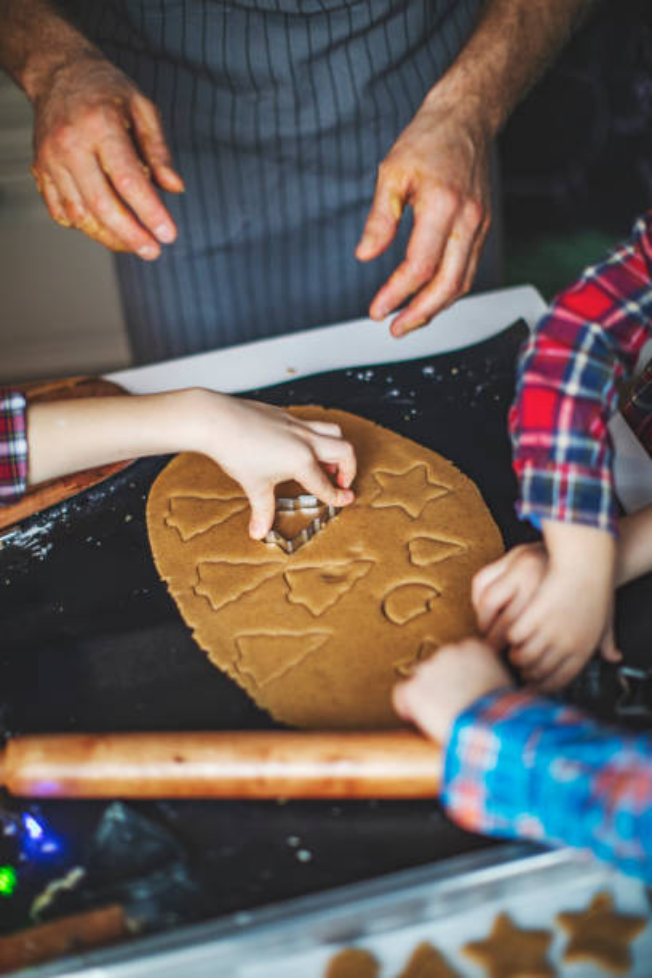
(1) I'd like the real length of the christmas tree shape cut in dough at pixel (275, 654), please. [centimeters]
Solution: roughly 7.2 cm
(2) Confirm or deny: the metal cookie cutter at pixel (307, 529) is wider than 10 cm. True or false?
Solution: false
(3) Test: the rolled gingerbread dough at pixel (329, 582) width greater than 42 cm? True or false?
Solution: false
